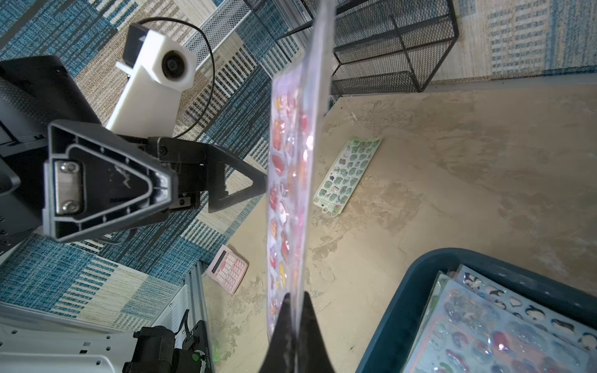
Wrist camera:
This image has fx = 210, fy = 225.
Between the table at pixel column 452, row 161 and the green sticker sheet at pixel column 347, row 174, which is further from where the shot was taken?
green sticker sheet

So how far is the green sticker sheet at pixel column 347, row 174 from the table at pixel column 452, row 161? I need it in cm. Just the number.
19.4

